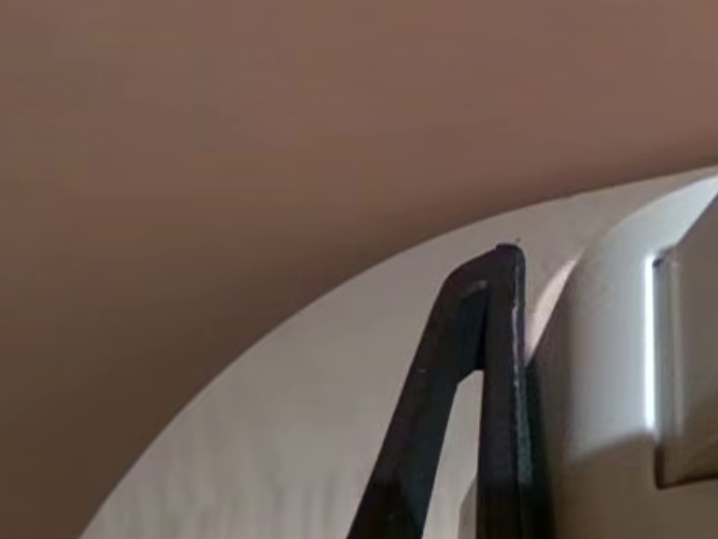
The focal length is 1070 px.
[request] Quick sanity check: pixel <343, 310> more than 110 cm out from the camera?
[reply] nope
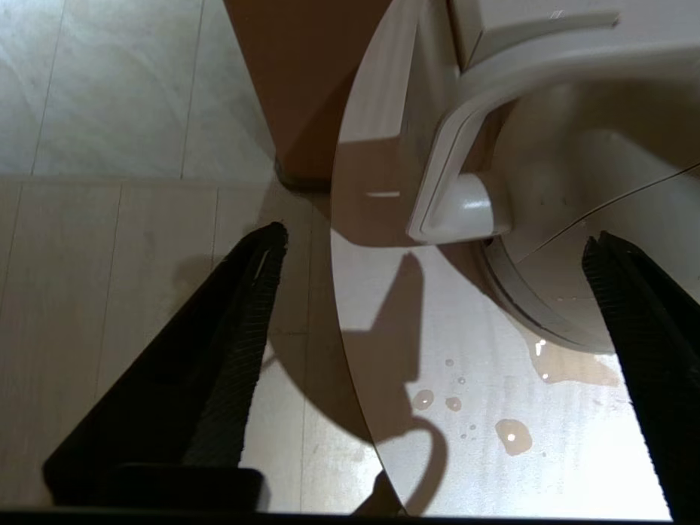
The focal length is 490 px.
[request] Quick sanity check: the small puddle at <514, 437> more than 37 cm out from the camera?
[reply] nope
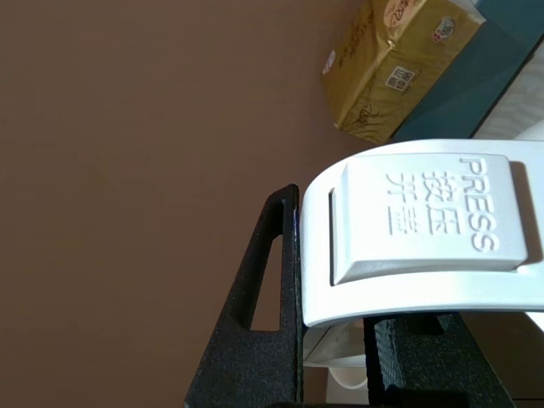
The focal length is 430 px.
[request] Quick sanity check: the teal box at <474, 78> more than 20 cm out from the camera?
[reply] yep
